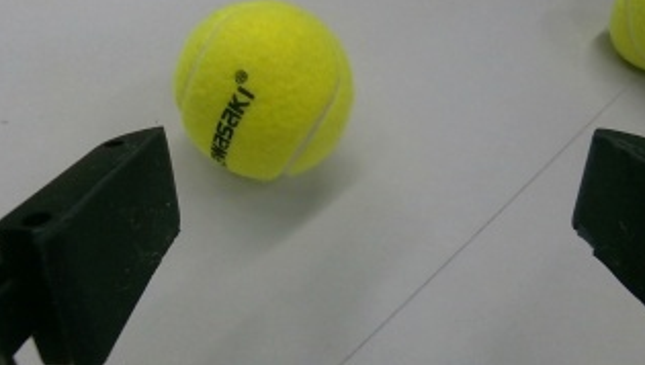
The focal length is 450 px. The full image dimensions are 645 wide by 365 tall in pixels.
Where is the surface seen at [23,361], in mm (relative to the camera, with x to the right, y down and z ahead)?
(-94, 56, 144)

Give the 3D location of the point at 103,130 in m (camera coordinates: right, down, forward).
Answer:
(-0.092, -0.022, 0.193)

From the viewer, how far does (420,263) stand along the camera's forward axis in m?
0.179

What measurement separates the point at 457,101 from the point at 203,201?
13.8 centimetres

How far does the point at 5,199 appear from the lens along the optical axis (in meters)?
0.172

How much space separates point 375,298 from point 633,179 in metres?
0.109

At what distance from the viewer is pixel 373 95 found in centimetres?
22.4

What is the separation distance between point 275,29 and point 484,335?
0.442 ft

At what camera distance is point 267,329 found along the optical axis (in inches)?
6.22

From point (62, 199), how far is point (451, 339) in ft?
0.466

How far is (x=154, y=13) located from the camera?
23.4 centimetres

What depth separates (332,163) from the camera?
7.84 inches

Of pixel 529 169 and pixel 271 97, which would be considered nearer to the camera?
pixel 271 97

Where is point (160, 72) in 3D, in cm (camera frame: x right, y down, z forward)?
(-7.6, -5.2, 21.4)

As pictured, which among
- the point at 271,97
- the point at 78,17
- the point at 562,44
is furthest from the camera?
the point at 562,44

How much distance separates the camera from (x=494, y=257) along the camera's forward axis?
0.608ft

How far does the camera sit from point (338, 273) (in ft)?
0.566

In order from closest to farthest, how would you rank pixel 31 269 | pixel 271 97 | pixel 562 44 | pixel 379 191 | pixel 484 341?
1. pixel 31 269
2. pixel 271 97
3. pixel 484 341
4. pixel 379 191
5. pixel 562 44

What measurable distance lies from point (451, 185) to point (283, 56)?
0.102 meters

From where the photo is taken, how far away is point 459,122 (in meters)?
0.223

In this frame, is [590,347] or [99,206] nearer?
[99,206]

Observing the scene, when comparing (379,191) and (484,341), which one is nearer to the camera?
(484,341)

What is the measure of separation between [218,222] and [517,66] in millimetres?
190
